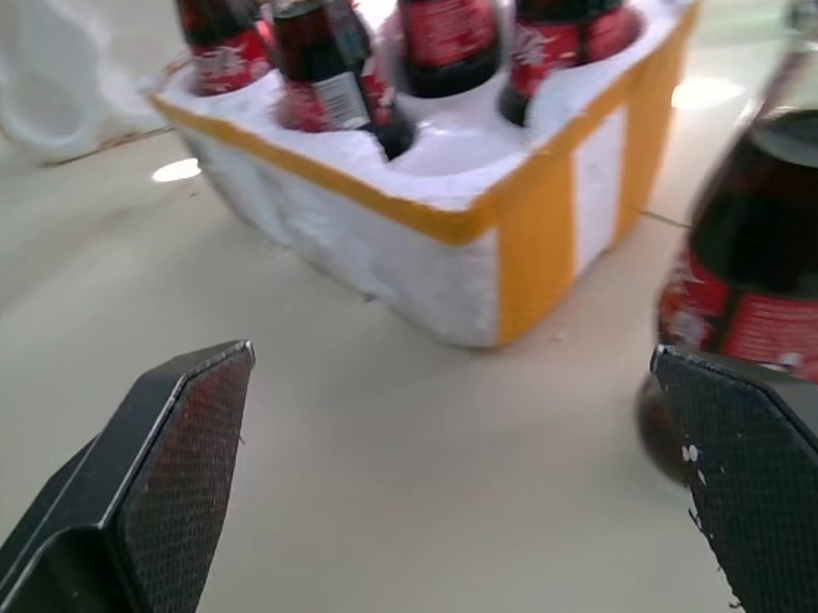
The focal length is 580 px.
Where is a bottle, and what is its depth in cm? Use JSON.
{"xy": [338, 89], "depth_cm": 26.2}
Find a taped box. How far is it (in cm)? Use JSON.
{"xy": [471, 233], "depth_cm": 20.6}
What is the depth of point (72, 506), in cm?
5.7
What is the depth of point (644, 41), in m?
0.24
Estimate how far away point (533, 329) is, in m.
0.29
